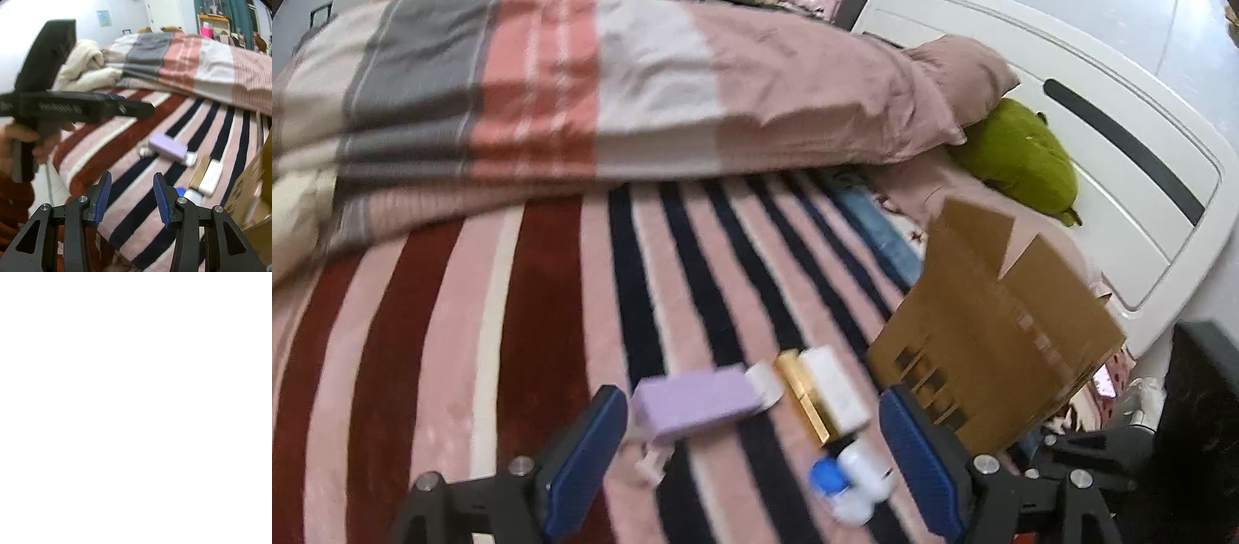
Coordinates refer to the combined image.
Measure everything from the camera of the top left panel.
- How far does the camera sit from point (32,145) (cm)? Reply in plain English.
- Looking through the camera, point (32,145) is about 11.5 cm away.
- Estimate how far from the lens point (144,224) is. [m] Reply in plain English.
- Point (144,224) is at a depth of 0.189 m.
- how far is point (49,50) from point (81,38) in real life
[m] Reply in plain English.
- A straight line from point (81,38) to point (49,50) would be 2.440 m long.
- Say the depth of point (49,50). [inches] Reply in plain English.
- The depth of point (49,50) is 3.0 in.
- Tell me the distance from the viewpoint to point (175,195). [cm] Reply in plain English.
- The distance from the camera to point (175,195) is 8.2 cm.
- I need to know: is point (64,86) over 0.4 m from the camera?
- yes
